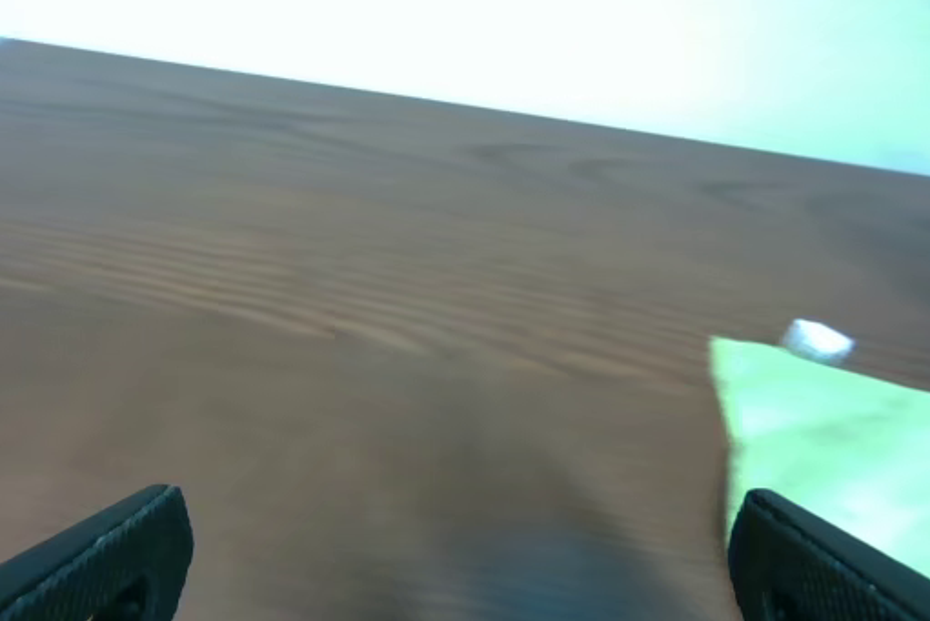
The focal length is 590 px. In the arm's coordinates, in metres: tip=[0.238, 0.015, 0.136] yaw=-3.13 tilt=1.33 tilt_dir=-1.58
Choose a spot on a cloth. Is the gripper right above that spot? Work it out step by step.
Cloth: pixel (861, 445)
Spot straight below the gripper: below the image
Offset right in the image ≈ 0.201 m
Offset up in the image ≈ 0.117 m
Image right, in the arm's axes = (cos(yaw), sin(yaw)) = (cos(-3.13), sin(-3.13)) = (-1.000, -0.012)
Image up, in the arm's axes = (-sin(yaw), cos(yaw)) = (0.012, -1.000)
Move = offset right * image right + offset up * image up = 0.201 * (-1.000, -0.012) + 0.117 * (0.012, -1.000) = (-0.200, -0.119) m
New position = tip + move = (0.238, 0.015) + (-0.200, -0.119) = (0.038, -0.104) m
Distance to move = sqrt((-0.200)^2 + (-0.119)^2) = 0.233 m
Lined up (within 0.02 m)? 0.233 >= 0.02, so no
